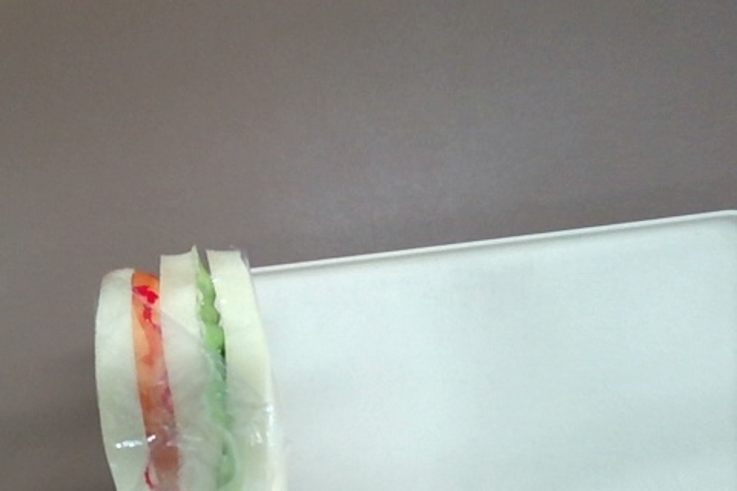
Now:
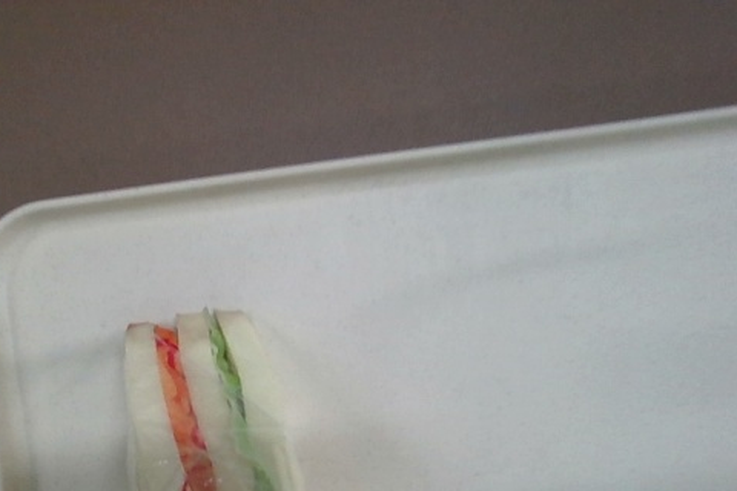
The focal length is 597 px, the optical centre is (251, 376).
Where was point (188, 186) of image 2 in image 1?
[309, 263]
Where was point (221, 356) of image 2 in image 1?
moved
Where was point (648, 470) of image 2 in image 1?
[571, 428]
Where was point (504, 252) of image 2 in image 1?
[493, 302]
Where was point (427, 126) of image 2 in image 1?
[451, 226]
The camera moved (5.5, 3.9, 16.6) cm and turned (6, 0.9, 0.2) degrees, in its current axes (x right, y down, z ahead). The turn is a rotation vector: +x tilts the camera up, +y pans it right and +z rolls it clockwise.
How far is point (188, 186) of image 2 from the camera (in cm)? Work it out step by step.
In image 1: (309, 263)
Lens distortion: small
Corrected for the turn = (309, 263) rotated by (-6, -0.9, -0.2) degrees = (299, 327)
Parallax in y = 327 - 186 = 141 px
Pixels from centre = 327 - 376 = -49 px
Depth = (focal length * move down - pixels from centre * move ahead) / parallax = (597 * 3.9 - (-49) * 16.6) / 141 = (2328.3 - (-813.4)) / 141 = 3141.7 / 141 = 22.3 cm
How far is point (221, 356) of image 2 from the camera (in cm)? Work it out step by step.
In image 1: it moved, so can't triangulate
Estimated depth ≈ 20.6 cm
